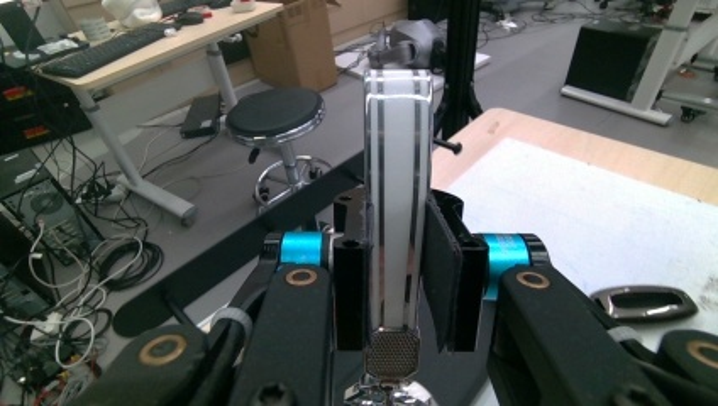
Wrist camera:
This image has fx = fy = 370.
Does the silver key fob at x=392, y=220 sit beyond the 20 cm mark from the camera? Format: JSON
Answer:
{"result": false}
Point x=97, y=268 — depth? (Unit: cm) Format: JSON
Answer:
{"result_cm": 132.4}
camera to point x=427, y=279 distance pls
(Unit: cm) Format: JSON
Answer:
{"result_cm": 9.0}
